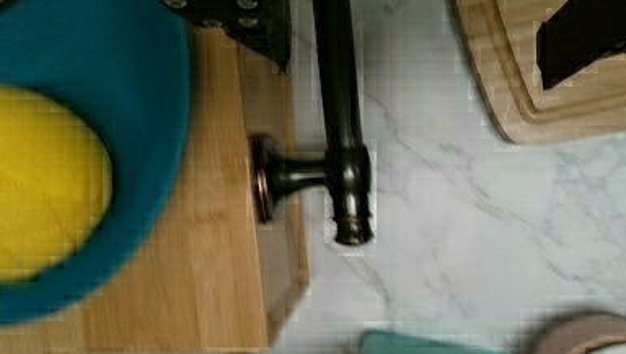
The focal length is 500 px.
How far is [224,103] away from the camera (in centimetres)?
25.2

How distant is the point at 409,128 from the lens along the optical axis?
1.197ft

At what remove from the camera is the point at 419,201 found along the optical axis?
36.8 centimetres

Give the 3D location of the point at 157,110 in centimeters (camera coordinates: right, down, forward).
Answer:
(-7.6, -3.3, 24.6)

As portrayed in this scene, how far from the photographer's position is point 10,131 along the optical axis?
0.658 feet

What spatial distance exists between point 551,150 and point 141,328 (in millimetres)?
286

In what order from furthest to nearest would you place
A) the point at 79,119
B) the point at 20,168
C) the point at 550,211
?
the point at 550,211 → the point at 79,119 → the point at 20,168

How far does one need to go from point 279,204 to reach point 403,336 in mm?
157

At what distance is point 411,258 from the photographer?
37.2cm

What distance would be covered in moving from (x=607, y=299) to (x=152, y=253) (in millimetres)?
305

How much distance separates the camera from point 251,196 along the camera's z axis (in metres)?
0.254

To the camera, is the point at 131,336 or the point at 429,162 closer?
the point at 131,336

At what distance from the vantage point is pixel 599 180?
346 mm

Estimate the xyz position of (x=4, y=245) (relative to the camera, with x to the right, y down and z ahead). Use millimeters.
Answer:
(-127, 28, 207)

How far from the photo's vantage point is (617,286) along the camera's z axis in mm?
350

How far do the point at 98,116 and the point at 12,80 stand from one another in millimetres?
51

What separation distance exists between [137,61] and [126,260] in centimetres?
9.8

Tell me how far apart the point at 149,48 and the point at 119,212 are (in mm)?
82

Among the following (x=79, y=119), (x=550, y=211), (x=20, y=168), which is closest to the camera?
(x=20, y=168)

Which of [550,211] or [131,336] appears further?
[550,211]

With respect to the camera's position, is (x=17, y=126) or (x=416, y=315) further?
(x=416, y=315)

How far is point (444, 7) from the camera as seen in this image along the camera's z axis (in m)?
0.354

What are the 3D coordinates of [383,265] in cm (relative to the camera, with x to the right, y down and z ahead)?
(5.3, 6.6, 37.6)
